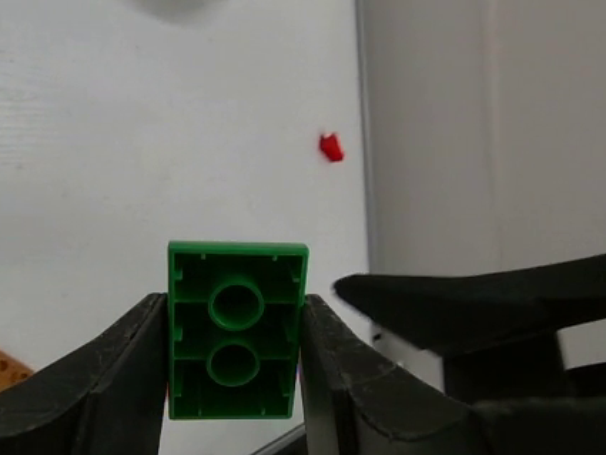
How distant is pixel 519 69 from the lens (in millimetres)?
710

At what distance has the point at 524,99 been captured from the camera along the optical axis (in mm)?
708

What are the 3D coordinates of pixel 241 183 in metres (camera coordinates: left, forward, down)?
(0.057, 0.508, -0.040)

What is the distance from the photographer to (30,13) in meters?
0.334

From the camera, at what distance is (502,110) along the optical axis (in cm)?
72.2

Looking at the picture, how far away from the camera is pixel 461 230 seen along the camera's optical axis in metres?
0.753

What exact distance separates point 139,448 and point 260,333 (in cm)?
4.6

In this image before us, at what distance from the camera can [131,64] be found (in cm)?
40.2

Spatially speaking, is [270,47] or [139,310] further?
[270,47]

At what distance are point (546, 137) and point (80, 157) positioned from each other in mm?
557

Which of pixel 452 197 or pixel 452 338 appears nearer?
pixel 452 338

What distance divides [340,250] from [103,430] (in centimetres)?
59.1

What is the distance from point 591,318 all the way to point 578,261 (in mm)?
21

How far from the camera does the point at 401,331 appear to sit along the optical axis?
226 mm

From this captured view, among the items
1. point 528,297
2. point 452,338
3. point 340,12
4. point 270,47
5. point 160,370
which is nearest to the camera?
point 160,370

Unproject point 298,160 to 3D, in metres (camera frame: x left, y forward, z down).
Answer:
(0.006, 0.595, -0.070)

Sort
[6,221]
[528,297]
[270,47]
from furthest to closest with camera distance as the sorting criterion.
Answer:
[270,47] → [6,221] → [528,297]

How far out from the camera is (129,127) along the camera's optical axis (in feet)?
1.304

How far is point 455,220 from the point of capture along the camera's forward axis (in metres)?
0.756

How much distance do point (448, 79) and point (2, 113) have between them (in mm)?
584

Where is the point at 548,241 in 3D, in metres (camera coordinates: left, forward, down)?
(-0.296, 0.702, 0.018)

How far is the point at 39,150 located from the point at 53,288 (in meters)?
0.087

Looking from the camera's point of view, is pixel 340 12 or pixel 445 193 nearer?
pixel 340 12
